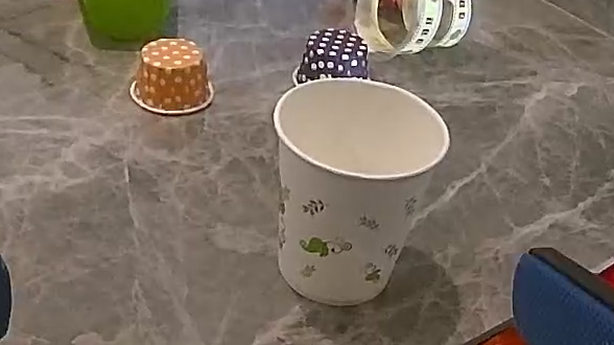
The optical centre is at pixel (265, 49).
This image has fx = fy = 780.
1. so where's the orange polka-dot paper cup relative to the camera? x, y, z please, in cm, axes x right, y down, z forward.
(-5.1, 0.3, 44.1)
